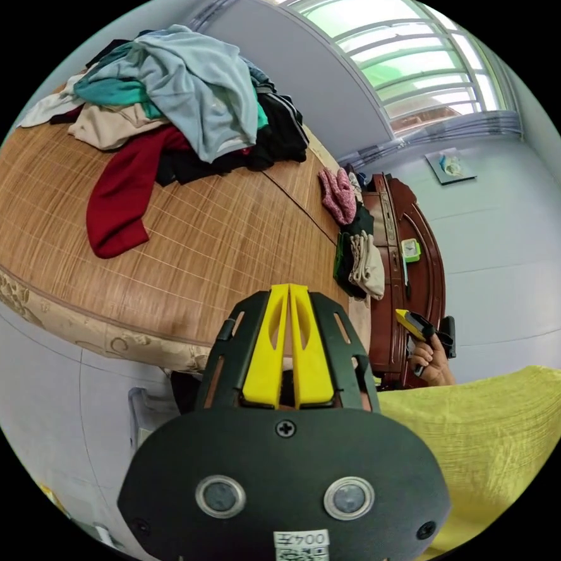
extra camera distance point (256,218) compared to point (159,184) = 0.262 metres
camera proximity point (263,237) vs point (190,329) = point (190,329)
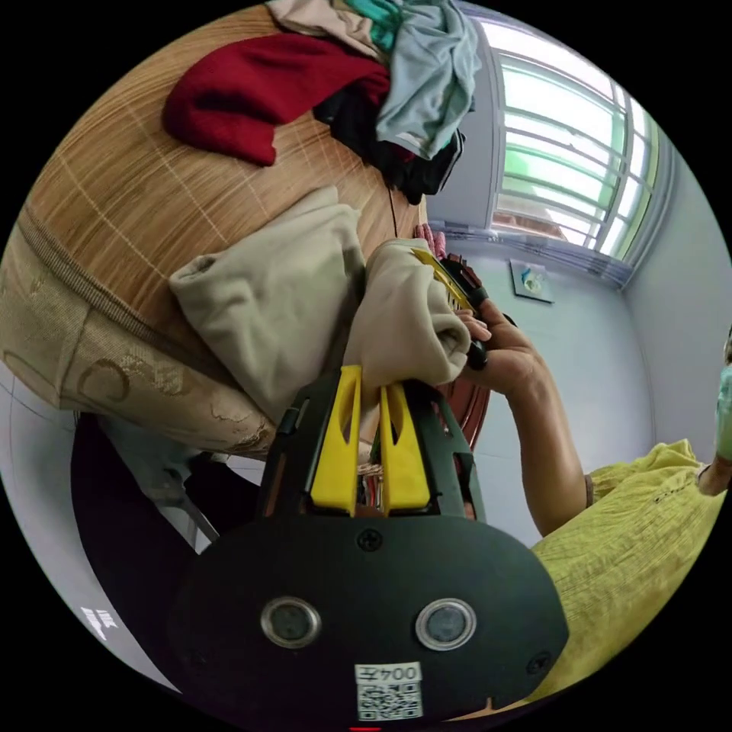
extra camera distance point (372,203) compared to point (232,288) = 0.342 metres
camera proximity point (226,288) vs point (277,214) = point (226,288)
